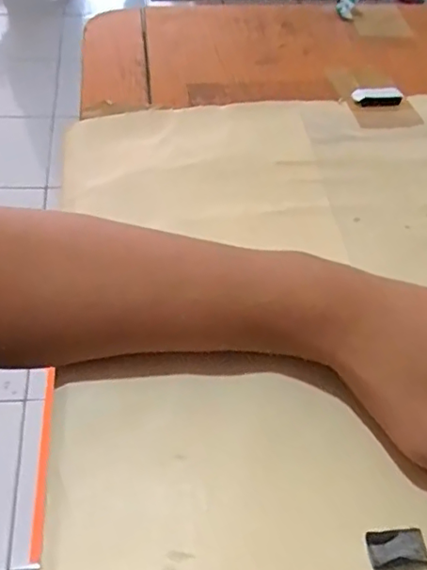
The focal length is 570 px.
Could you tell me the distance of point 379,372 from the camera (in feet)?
0.766

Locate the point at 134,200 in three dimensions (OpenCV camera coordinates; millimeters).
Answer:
(-48, -51, 340)

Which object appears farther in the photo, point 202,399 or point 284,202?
point 284,202

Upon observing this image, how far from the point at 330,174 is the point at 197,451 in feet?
0.651

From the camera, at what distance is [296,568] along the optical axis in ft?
0.726

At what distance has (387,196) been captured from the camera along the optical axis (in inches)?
14.00

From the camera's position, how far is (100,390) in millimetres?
265

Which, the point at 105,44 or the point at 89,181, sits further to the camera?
the point at 105,44

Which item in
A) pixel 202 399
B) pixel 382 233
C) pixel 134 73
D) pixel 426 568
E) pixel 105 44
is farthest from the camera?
pixel 105 44

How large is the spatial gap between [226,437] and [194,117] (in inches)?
9.03

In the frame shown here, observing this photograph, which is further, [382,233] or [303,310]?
[382,233]

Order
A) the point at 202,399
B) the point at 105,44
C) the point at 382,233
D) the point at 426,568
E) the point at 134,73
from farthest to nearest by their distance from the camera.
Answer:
the point at 105,44, the point at 134,73, the point at 382,233, the point at 202,399, the point at 426,568

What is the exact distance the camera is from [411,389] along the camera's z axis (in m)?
0.227

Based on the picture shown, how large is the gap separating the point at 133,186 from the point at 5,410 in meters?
0.909

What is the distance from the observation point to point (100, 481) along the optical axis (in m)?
0.238

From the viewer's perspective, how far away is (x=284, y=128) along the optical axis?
0.383 m

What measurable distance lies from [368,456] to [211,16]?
40.0cm

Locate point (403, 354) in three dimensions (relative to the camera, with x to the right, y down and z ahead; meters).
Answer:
(0.075, 0.027, 0.232)

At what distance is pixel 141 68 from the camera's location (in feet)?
1.422

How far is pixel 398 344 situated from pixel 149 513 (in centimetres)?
11.9

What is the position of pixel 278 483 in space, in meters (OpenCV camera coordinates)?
(0.026, 0.080, 0.239)

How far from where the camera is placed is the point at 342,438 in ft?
0.820

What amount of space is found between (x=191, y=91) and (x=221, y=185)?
0.108 metres
